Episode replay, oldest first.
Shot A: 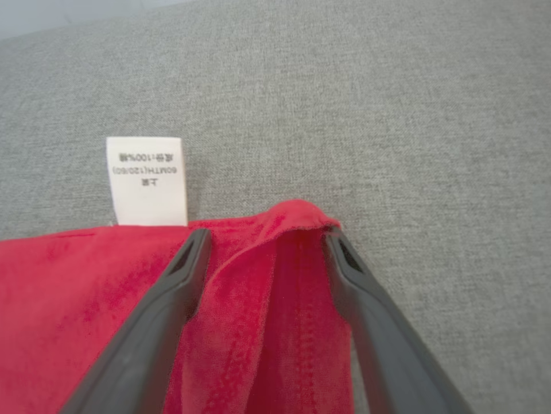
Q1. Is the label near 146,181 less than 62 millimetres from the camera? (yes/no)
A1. no

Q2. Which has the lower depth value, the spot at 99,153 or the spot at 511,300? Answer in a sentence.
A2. Of the spot at 511,300 and the spot at 99,153, the one nearer the lens is the spot at 511,300.

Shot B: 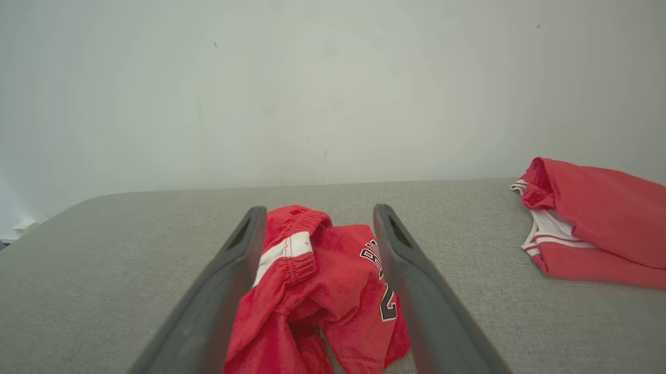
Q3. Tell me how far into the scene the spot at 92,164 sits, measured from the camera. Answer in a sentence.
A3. The distance between the lens and the spot at 92,164 is 729 millimetres.

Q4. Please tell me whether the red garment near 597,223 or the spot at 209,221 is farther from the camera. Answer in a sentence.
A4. When the red garment near 597,223 and the spot at 209,221 are compared by camera distance, the farther is the spot at 209,221.

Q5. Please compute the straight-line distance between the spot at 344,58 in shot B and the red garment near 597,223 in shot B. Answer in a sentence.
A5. The direct distance between the spot at 344,58 in shot B and the red garment near 597,223 in shot B works out to 444 millimetres.

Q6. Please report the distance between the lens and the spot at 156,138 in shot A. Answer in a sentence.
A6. The z-distance from the camera to the spot at 156,138 in shot A is 100 millimetres.

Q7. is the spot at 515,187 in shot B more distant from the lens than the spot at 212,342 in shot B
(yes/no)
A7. yes

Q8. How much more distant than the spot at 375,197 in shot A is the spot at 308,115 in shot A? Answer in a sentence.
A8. Relative to the camera, the spot at 308,115 in shot A is deeper than the spot at 375,197 in shot A by 22 millimetres.

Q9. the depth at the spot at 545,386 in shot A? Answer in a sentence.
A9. The scene depth at the spot at 545,386 in shot A is 78 millimetres.

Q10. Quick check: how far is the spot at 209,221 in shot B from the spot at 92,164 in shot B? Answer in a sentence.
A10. The vector from the spot at 209,221 in shot B to the spot at 92,164 in shot B has a length of 612 millimetres.

